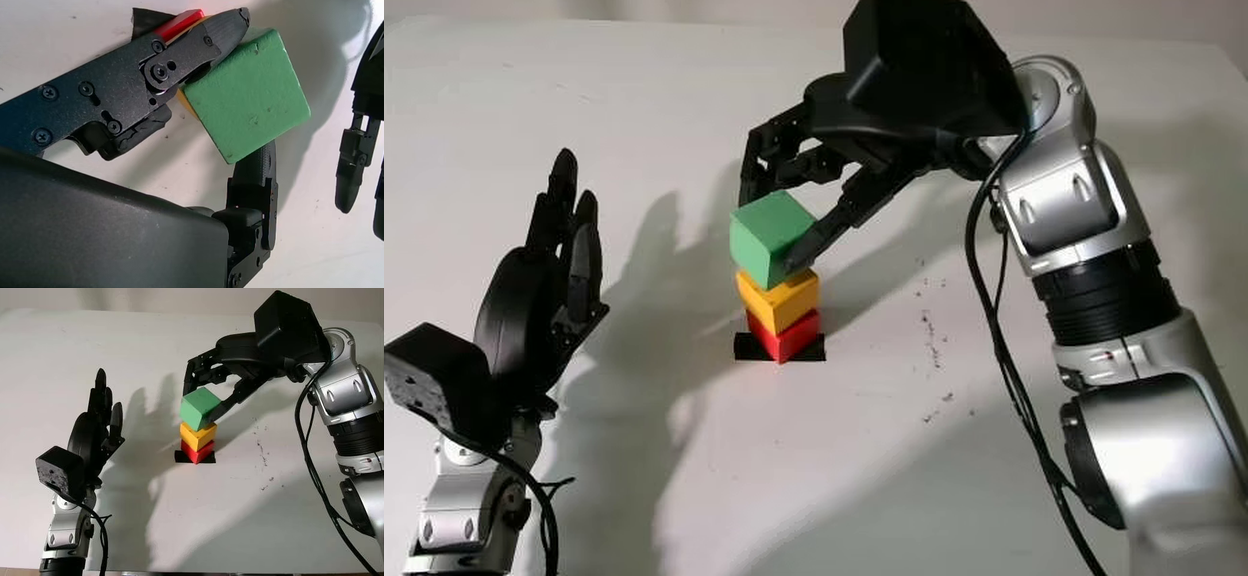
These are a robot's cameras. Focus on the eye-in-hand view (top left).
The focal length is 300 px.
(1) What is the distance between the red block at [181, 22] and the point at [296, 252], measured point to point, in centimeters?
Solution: Estimated: 33.1 cm.
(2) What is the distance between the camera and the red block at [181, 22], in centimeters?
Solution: That's 21.3 cm.
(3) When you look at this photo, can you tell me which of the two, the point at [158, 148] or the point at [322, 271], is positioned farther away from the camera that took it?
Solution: The point at [322, 271] is deeper.
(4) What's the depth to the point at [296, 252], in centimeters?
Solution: I'd say 39.7 cm.
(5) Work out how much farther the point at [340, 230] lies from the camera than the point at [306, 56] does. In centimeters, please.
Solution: Depth difference is 10.5 cm.
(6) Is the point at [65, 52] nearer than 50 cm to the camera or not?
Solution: Yes.
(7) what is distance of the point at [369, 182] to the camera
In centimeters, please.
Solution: The camera is 38.7 cm from the point at [369, 182].
